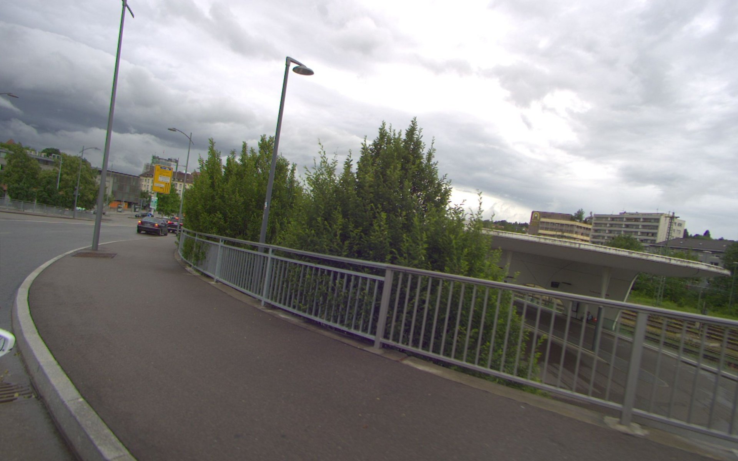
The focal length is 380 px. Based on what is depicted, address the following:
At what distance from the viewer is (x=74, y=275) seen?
7.51m

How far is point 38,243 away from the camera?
44.8 ft

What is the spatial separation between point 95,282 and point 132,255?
613 cm

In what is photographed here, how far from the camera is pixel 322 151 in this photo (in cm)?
580

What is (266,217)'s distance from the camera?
8.55 meters

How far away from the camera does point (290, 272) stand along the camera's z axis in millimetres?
6058

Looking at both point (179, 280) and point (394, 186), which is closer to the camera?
point (394, 186)

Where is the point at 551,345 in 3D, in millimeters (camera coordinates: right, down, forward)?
(14304, 8012, 30046)

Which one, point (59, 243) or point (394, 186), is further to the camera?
point (59, 243)

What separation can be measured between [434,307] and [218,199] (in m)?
6.71

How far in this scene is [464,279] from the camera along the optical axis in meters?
4.85

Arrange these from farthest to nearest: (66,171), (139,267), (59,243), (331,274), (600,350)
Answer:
(66,171) → (600,350) → (59,243) → (139,267) → (331,274)

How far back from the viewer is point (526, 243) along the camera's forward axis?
22.7m

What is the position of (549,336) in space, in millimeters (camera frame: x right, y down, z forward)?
(15424, 7927, 32703)

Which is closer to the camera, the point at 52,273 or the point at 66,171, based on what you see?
the point at 52,273

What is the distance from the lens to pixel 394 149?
6145 millimetres

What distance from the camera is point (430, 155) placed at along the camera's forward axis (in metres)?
6.76

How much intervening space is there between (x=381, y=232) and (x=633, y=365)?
3038 centimetres

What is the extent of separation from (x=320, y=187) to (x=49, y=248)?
12394mm

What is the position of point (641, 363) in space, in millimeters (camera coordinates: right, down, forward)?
(20767, 9066, 29100)

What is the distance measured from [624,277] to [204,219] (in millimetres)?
43698

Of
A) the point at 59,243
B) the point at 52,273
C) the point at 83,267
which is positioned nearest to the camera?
the point at 52,273

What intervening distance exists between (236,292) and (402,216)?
4048 millimetres
